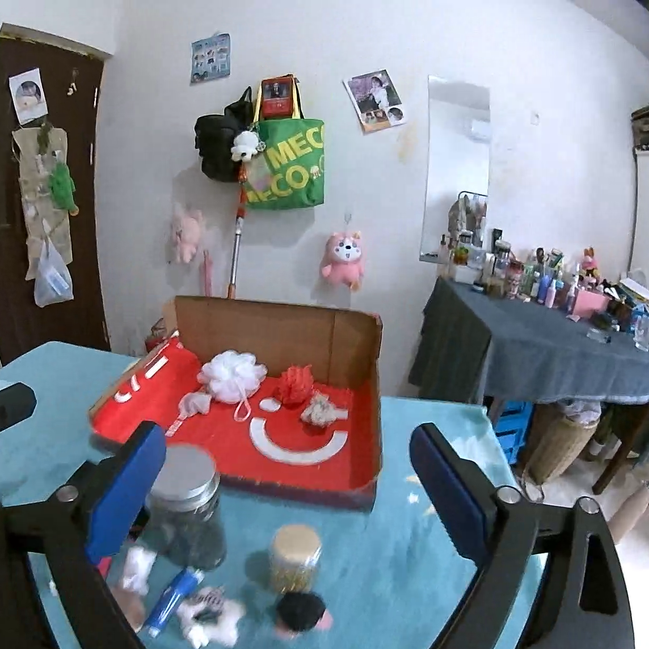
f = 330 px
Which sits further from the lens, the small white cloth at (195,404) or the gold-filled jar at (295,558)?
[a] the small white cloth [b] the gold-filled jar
a
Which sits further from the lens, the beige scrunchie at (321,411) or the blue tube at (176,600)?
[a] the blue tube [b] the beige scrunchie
b
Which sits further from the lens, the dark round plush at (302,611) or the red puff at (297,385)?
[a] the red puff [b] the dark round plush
a
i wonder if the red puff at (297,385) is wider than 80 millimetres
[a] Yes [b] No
b
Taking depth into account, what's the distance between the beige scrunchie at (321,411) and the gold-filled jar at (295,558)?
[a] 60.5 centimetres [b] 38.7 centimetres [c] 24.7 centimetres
c
